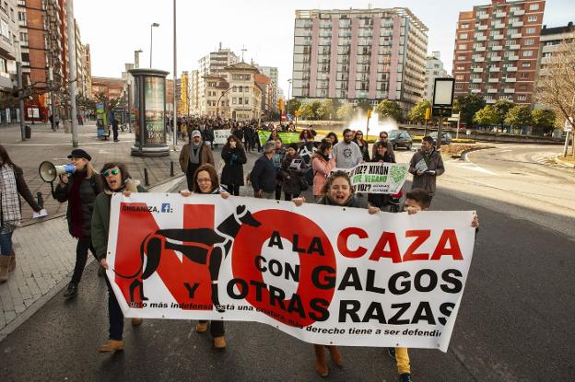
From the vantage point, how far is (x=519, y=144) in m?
52.6

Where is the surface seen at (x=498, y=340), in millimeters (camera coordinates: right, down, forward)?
(2083, 1476, 4141)

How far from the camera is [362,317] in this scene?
3.35 metres

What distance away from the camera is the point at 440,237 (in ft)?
10.9

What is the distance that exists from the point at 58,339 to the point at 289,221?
258cm

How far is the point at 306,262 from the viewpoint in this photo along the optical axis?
3.42 m

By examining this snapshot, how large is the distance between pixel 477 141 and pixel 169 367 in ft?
191

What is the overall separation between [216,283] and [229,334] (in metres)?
0.95

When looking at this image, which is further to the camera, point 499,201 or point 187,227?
point 499,201

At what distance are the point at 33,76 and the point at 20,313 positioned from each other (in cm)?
8384

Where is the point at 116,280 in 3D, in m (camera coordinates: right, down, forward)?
(-1.49, 0.78, 3.65)

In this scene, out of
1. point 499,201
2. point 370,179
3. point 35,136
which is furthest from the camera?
point 35,136

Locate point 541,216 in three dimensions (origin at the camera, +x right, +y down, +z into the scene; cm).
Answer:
(619, 63, 1021)

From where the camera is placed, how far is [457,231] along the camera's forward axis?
3334mm

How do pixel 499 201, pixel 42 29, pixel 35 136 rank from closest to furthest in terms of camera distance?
pixel 499 201 → pixel 35 136 → pixel 42 29

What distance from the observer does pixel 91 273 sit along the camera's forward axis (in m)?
5.81

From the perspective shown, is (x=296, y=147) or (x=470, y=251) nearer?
(x=470, y=251)

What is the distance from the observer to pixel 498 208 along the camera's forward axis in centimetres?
1104

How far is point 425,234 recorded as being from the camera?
131 inches

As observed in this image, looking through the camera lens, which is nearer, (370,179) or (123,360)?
(123,360)

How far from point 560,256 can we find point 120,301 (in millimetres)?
6864

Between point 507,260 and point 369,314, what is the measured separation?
14.1ft

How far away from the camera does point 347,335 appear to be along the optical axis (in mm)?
3355
